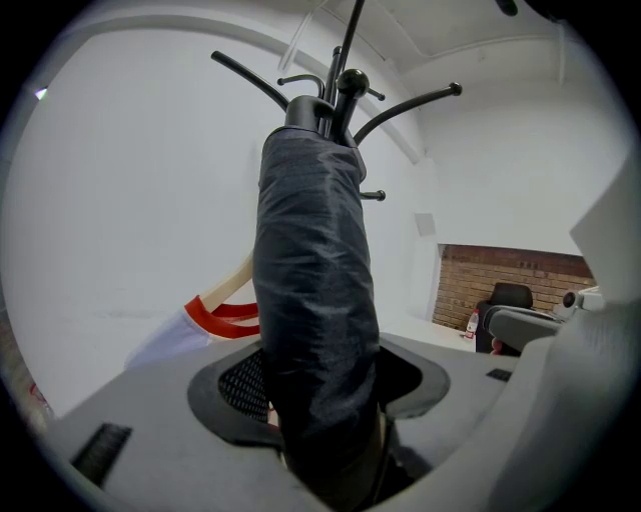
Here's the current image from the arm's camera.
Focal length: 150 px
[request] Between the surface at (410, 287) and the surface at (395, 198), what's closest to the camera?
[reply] the surface at (395, 198)
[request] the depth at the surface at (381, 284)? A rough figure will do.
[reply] roughly 912mm
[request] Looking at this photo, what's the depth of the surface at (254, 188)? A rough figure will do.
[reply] roughly 427mm
